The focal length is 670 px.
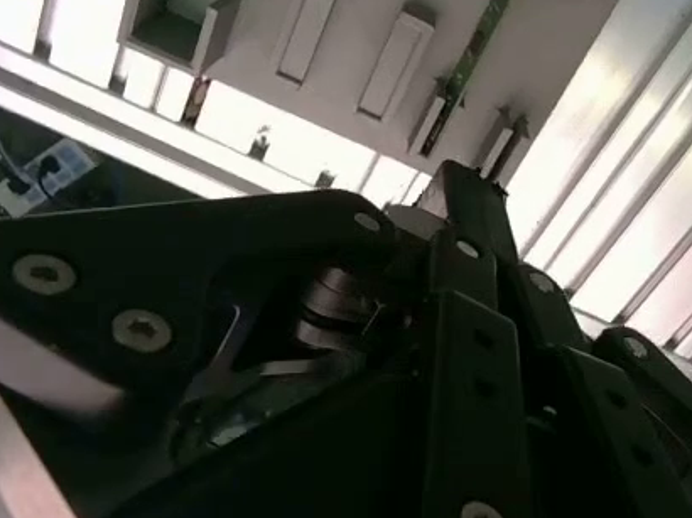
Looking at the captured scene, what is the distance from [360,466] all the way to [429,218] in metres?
0.071

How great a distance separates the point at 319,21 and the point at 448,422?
0.274 meters

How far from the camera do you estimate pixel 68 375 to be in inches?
2.74

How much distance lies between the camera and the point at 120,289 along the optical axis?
0.079m

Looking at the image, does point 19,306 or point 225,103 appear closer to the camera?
point 19,306

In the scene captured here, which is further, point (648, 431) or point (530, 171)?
point (530, 171)

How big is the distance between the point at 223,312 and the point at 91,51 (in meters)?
0.303

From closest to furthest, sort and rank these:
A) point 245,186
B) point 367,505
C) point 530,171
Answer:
point 367,505 → point 530,171 → point 245,186

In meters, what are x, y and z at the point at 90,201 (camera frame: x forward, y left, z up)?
(1.384, 0.504, 0.115)

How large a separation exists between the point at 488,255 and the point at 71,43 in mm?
305

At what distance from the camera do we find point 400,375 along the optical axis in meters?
0.089

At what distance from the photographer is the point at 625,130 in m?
0.336

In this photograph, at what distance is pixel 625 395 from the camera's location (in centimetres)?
9.3

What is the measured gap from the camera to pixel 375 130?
346 millimetres

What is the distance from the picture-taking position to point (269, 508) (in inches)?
2.56

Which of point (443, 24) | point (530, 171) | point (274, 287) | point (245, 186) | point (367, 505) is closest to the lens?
point (367, 505)

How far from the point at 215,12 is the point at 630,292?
278mm

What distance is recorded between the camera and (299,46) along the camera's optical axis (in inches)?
12.67

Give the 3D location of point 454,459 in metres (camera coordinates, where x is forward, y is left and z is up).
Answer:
(0.069, -0.011, -0.021)

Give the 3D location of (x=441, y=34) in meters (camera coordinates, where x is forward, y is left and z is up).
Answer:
(0.316, -0.046, 0.108)

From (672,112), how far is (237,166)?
9.28 inches

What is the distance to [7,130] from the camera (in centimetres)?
134.1
